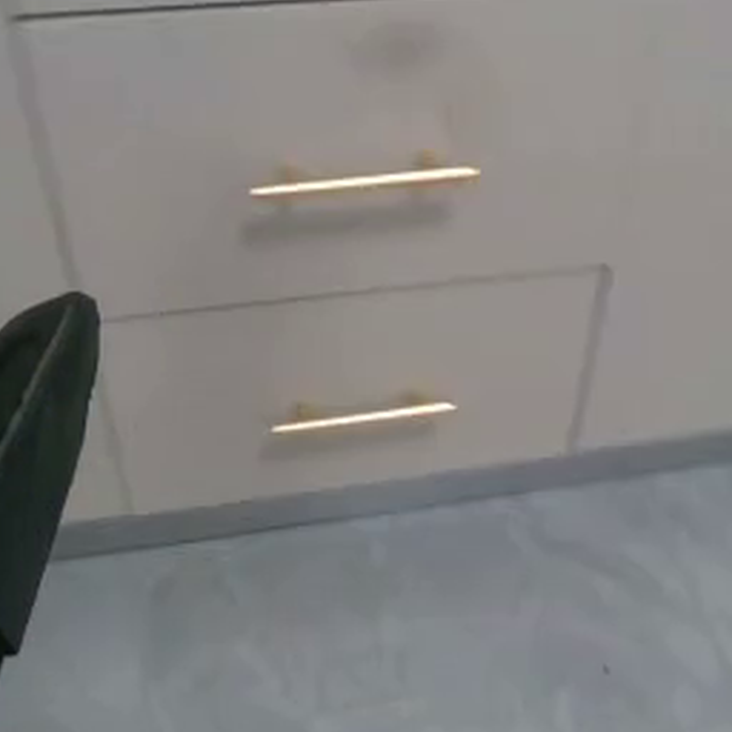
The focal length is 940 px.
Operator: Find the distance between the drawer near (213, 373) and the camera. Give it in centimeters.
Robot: About 77.4 cm
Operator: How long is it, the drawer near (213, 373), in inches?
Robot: About 16.5 in
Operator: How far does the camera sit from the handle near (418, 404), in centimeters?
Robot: About 86.1 cm
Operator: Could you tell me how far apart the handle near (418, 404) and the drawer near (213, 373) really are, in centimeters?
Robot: About 19.6 cm
